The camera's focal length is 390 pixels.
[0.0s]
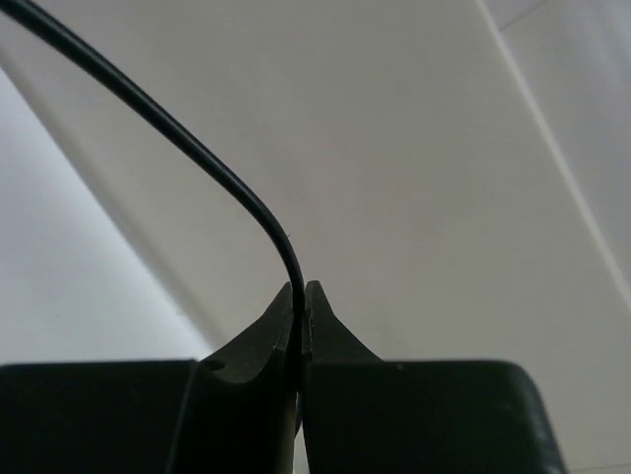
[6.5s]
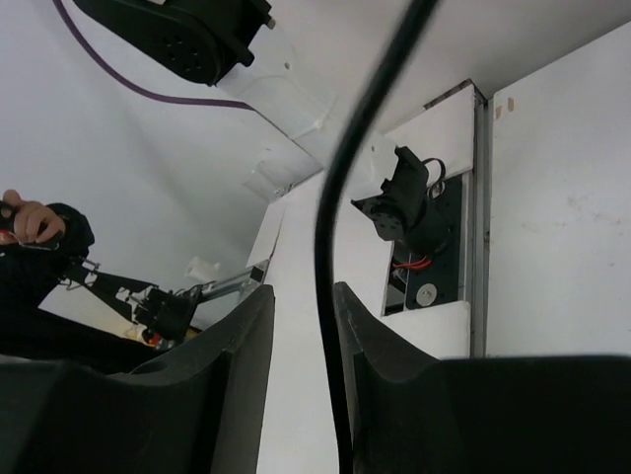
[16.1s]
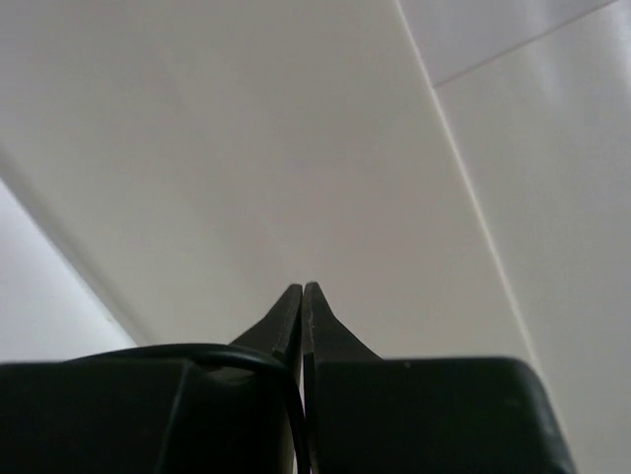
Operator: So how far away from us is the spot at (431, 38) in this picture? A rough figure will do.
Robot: 39 cm
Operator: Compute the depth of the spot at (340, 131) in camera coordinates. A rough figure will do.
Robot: 44 cm
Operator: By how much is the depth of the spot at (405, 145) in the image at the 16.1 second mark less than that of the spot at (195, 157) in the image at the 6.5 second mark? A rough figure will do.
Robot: 61 cm
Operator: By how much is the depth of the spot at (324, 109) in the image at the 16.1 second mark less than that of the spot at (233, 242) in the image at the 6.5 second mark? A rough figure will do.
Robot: 92 cm
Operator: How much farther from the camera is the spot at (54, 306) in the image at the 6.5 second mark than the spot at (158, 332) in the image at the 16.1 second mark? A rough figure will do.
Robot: 52 cm
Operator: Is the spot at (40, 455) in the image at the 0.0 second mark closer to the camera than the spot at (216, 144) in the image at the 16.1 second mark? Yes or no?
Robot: Yes
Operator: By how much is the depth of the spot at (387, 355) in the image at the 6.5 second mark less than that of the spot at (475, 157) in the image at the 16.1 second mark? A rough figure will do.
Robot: 36 cm
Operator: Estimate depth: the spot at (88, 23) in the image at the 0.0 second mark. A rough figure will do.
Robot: 48 cm
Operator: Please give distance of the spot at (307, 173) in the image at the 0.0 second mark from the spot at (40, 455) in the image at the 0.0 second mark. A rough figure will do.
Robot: 45 cm
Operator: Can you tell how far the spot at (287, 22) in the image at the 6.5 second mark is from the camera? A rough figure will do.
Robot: 64 cm
